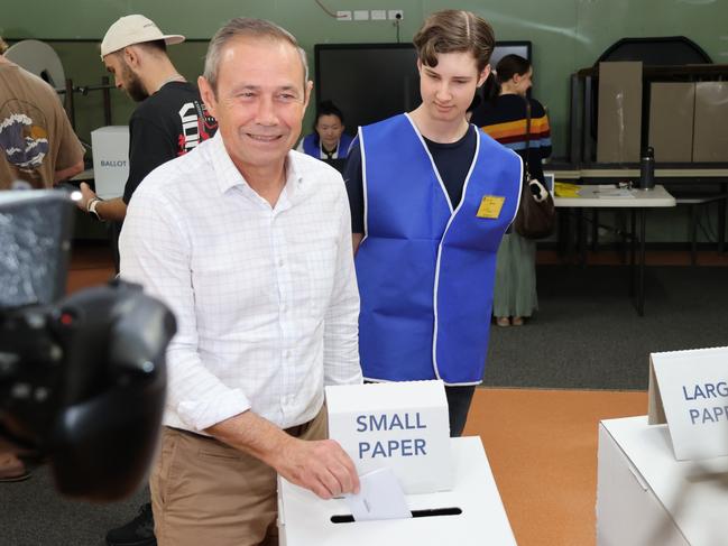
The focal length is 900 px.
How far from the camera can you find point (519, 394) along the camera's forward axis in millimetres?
4066

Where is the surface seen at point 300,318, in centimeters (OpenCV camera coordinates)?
(-11, 8, 149)

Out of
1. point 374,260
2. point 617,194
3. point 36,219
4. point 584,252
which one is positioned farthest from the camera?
point 584,252

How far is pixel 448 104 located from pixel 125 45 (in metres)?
1.23

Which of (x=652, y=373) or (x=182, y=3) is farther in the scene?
(x=182, y=3)

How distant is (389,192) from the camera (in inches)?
78.6

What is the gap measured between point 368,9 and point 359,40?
10.2 inches

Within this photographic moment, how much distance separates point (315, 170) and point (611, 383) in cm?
297

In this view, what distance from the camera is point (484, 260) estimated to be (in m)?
2.10

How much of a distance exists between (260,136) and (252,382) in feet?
1.32

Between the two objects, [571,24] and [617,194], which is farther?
[571,24]

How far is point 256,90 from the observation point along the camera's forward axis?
1358 mm

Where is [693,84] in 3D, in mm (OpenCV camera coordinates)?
(2411, -1377, 6551)

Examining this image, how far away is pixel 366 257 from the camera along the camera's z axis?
2.05m

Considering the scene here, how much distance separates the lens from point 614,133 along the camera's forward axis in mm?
6688

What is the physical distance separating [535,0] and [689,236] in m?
2.29

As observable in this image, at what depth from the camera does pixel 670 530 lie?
0.41 m

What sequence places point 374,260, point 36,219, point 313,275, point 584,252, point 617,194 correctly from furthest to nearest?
1. point 584,252
2. point 617,194
3. point 374,260
4. point 313,275
5. point 36,219

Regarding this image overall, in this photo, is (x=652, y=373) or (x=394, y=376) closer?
(x=652, y=373)

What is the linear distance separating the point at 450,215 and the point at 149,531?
1.45 meters

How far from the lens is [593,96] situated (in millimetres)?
6922

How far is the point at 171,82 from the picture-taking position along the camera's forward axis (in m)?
2.62

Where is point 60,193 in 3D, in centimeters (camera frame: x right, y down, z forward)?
(-13, -3, 39)
